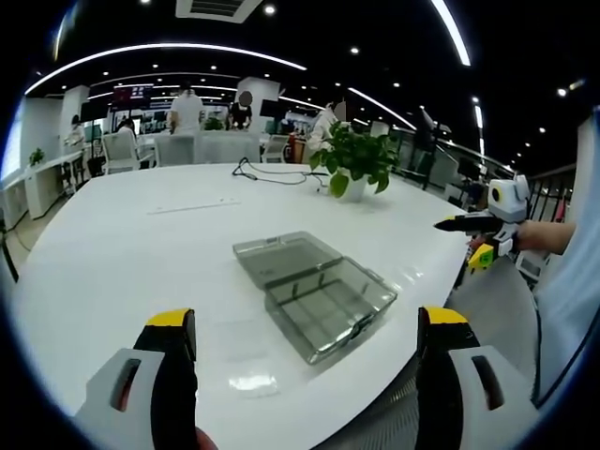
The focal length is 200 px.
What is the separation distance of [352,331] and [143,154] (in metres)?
2.471

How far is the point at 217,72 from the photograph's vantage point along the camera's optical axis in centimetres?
368.0

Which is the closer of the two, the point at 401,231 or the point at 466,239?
the point at 401,231

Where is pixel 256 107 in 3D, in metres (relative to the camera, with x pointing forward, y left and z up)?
(3.651, 1.045, 2.520)

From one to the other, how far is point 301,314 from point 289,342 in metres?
0.051

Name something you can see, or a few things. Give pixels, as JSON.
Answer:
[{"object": "light blue shirt", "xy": [571, 310]}]

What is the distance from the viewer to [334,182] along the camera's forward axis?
0.707m

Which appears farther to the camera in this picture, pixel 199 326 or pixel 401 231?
pixel 401 231

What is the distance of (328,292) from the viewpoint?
30.8cm

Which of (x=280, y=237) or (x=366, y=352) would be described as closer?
(x=366, y=352)

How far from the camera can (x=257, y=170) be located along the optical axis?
995mm

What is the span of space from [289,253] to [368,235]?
27.5cm

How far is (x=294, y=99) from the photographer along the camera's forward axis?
16.131 feet

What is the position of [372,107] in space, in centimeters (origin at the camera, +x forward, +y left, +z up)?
(464.2, -190.9, 328.7)

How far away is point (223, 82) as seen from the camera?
4.286 metres

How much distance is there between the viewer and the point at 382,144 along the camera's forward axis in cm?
66.3

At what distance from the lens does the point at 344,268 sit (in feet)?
1.082

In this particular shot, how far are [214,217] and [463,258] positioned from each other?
2.549ft
